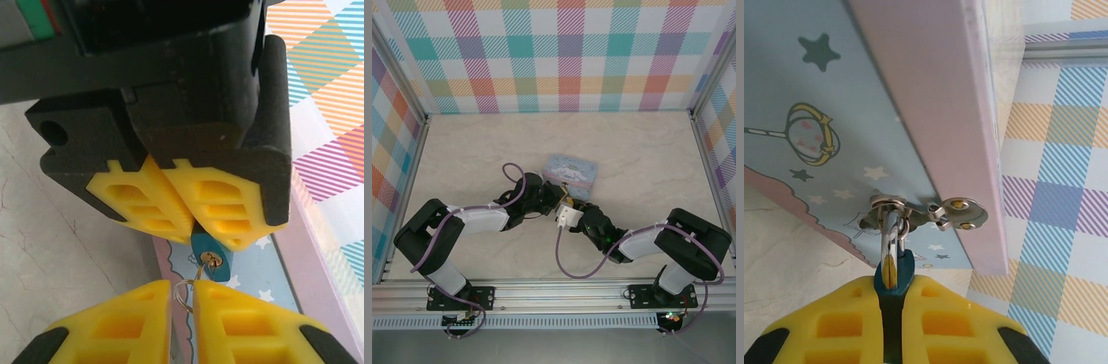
left/right distance from the fingertips to the pale blue tin at pixel [765, 83]
(Unit: mm) Format: JSON Positive means right.
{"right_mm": -26}
Going by the picture from the wrist, should the gripper shift up or shift down to point at the small dark bluish padlock at pixel [902, 267]? Format: JSON
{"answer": "up"}
In the left-right direction, how far is the small dark bluish padlock at pixel [902, 267] from the fingers in mm? Format: JSON Count right as positive.
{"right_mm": 3}
